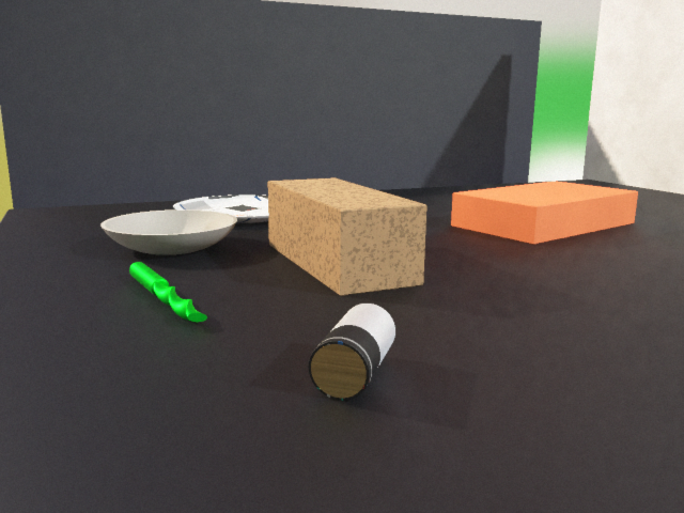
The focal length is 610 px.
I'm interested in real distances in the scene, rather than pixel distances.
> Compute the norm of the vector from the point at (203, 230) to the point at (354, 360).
roughly 12.7 in
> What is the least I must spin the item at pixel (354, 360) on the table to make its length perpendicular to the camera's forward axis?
roughly 73°
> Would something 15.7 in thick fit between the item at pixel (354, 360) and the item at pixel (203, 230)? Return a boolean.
false
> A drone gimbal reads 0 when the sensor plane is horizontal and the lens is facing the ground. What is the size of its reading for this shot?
roughly 76°
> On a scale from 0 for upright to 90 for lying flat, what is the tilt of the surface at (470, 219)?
roughly 0°
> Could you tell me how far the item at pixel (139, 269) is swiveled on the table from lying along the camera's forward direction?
roughly 34°
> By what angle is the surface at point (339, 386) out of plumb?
roughly 0°
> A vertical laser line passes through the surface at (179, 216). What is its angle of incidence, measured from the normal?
roughly 52°
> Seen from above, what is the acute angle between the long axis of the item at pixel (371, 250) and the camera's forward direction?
roughly 24°
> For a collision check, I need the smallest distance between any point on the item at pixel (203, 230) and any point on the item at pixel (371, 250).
roughly 1.0 in
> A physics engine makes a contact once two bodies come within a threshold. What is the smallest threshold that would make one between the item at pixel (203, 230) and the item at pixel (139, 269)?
roughly 1.4 in
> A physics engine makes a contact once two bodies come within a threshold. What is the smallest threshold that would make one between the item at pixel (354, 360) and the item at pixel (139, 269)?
roughly 3.2 in
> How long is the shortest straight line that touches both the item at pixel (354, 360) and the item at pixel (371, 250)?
roughly 3.4 in
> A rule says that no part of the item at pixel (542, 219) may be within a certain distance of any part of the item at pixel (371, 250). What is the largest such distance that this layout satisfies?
roughly 5.2 in
